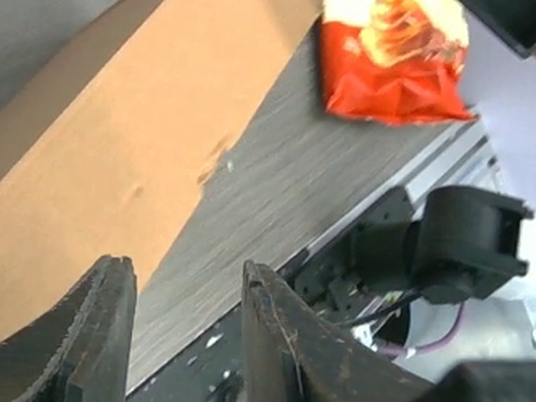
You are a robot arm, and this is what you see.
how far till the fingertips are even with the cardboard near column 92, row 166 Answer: 7.1 centimetres.
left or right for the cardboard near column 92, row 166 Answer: I'd say left.
